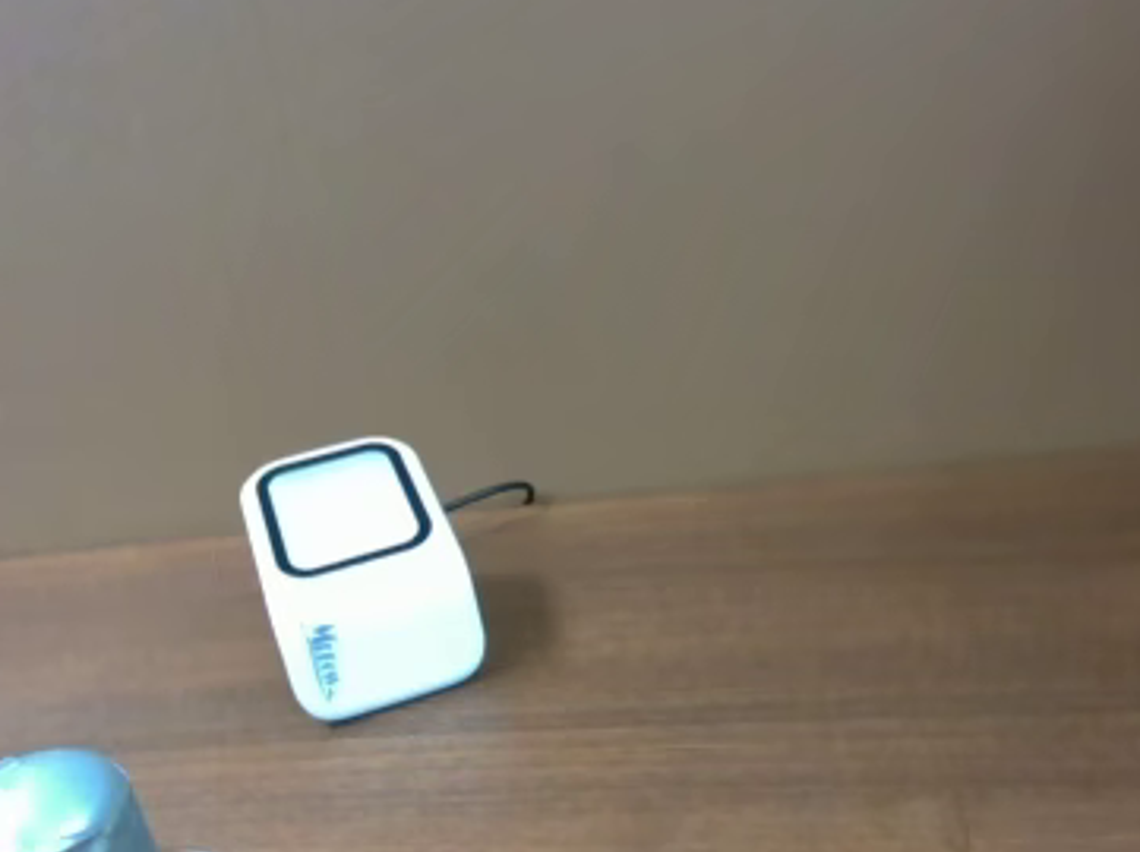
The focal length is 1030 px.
Suppose a leash fixed at the camera lets a toy go as far as the silver cap at pixel 48,806 at most. Could the toy get to the white scanner?
No.
After a top-bottom mirror of this image, would the white scanner sit in the right or left half?
Left.
Adding atmospheric haze in post, where far objects fade toward gray, which of the silver cap at pixel 48,806 or the white scanner would fade more toward gray?
The white scanner.
